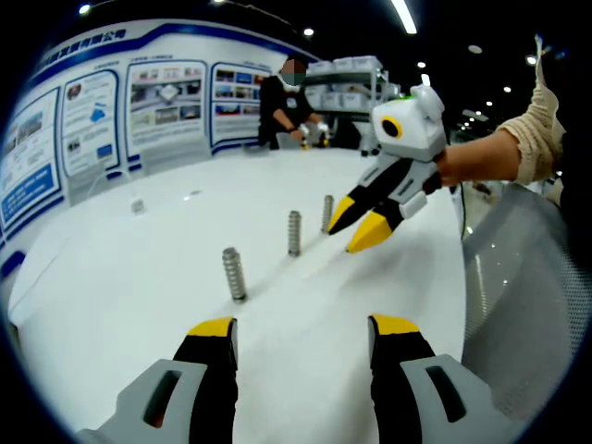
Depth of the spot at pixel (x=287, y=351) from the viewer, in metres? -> Its depth is about 0.131 metres.
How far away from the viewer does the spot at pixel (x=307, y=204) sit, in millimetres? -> The camera is 402 millimetres from the spot at pixel (x=307, y=204).
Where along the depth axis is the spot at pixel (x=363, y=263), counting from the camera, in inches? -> Roughly 9.2 inches from the viewpoint.
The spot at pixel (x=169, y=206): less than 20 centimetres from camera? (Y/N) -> N
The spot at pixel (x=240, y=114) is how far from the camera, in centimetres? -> Looks like 212.3 centimetres.
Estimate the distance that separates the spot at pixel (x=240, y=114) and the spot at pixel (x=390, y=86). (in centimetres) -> Straight line: 239.4 centimetres.
